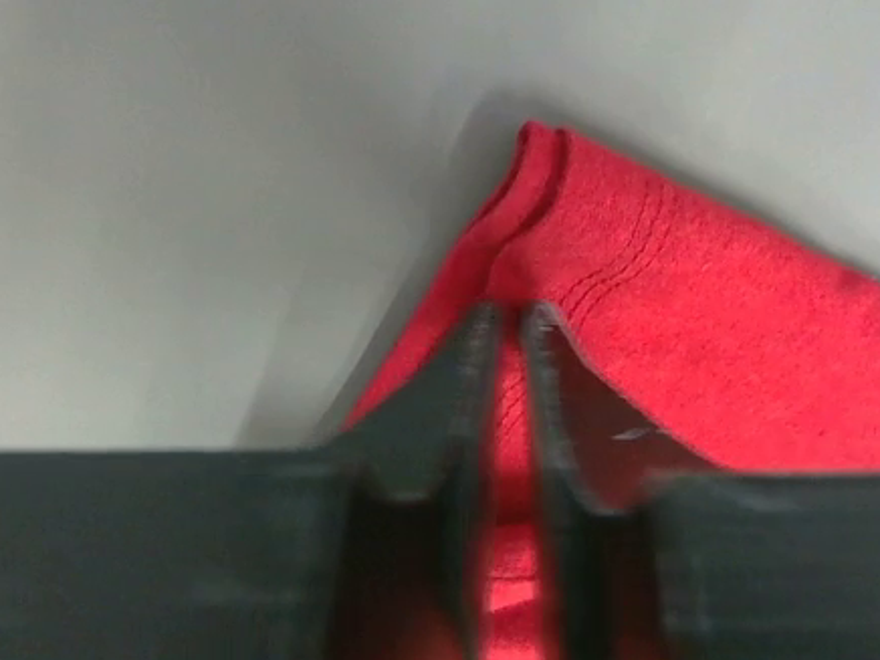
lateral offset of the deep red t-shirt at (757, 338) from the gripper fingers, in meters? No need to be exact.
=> right 0.05 metres
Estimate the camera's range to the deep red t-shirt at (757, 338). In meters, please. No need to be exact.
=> 0.17 metres
